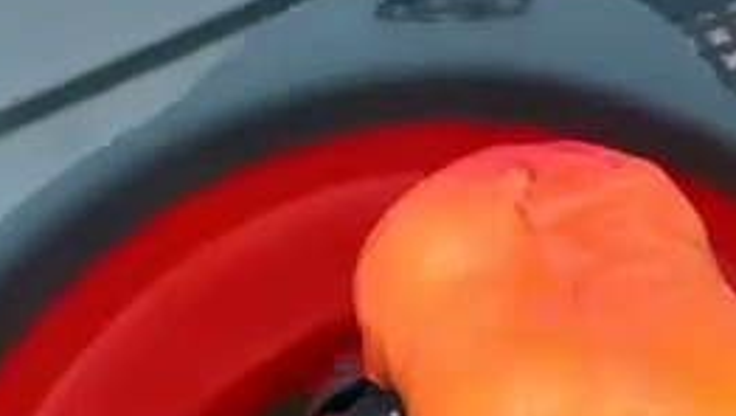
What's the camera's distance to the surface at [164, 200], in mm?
Around 197 mm.
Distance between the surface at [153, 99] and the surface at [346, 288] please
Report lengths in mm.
~1633 mm
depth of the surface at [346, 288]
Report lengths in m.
0.213 m or so.
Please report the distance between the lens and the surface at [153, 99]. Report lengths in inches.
That's 70.3 in.
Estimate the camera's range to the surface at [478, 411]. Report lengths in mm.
Estimated at 84 mm.
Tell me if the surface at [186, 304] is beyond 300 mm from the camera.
No.
